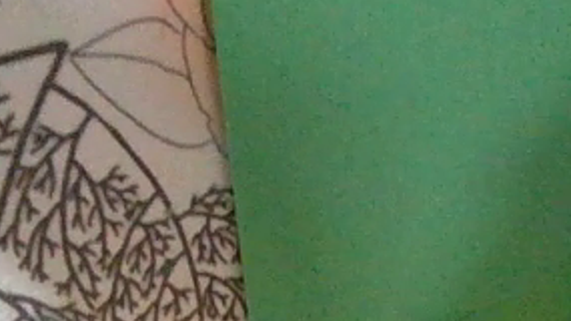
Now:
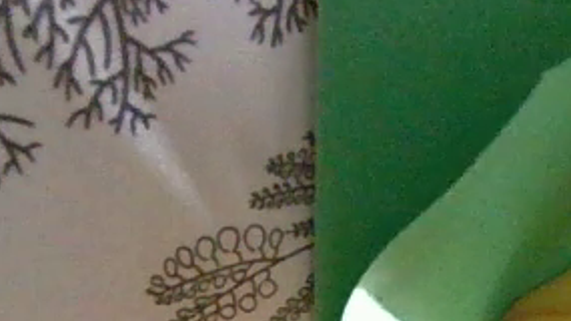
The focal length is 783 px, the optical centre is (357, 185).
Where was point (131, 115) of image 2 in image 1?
out of view
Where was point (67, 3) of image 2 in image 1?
out of view
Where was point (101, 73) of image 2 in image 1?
out of view
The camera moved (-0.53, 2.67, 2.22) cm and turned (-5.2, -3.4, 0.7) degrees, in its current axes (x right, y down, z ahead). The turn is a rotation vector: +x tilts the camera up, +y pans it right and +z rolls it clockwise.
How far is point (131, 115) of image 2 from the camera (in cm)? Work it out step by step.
Same point in image 1: out of view, so can't triangulate
Depth ~ 6.2 cm
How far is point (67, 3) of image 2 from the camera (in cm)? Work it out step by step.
Same point in image 1: out of view, so can't triangulate
Depth ~ 5.6 cm
